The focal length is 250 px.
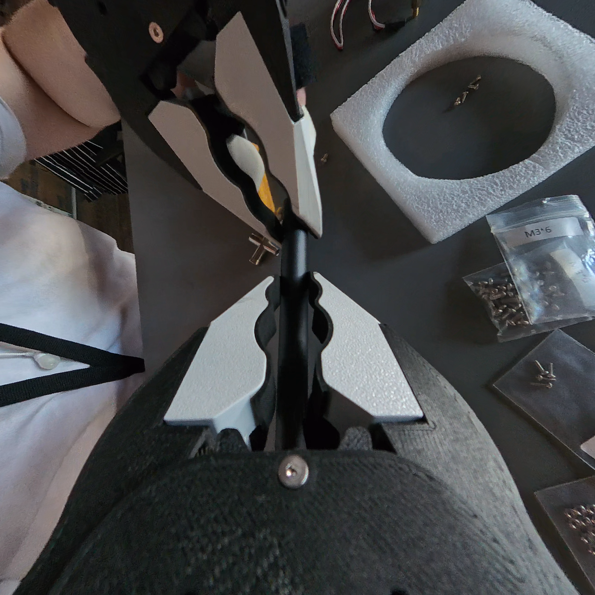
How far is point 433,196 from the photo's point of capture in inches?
5.62

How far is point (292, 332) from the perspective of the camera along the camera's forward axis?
0.458ft

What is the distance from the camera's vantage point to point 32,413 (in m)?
0.182

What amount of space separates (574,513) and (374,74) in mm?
278

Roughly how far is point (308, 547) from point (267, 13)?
0.510 feet

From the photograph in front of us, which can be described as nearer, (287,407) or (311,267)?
(287,407)

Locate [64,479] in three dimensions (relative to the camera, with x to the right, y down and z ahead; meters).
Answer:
(-0.175, 0.137, 0.188)

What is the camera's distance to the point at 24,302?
0.198m

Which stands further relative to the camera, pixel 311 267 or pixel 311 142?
pixel 311 267

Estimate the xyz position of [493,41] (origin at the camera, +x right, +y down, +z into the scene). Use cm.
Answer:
(11.7, -15.3, 14.9)

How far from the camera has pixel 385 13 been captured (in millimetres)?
189

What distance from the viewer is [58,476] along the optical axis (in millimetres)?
185

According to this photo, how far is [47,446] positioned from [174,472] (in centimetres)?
22.0

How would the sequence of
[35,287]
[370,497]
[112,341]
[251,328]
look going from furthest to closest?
[112,341] > [35,287] > [251,328] > [370,497]

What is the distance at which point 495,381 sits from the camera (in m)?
0.129

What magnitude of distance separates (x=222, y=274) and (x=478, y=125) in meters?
0.199

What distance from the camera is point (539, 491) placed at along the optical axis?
0.116 m
